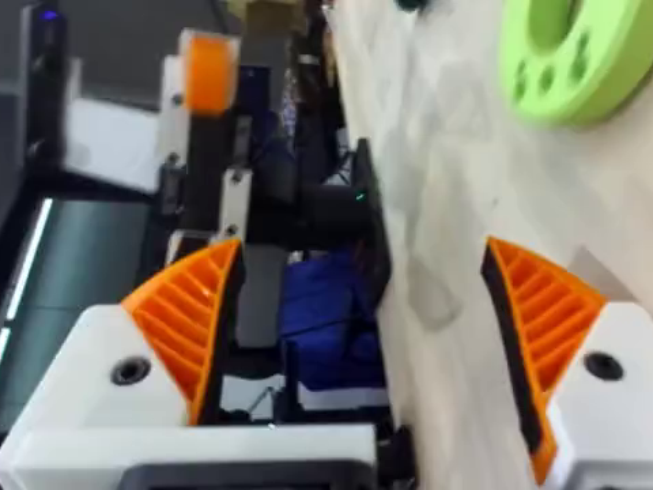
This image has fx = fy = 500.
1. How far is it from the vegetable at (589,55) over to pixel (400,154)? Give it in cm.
28.3 cm
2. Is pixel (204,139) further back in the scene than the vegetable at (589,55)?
Yes
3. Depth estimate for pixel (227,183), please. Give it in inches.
14.7 in
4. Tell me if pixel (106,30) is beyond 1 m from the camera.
Yes
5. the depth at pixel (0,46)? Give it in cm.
261.3 cm
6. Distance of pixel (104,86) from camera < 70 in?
No
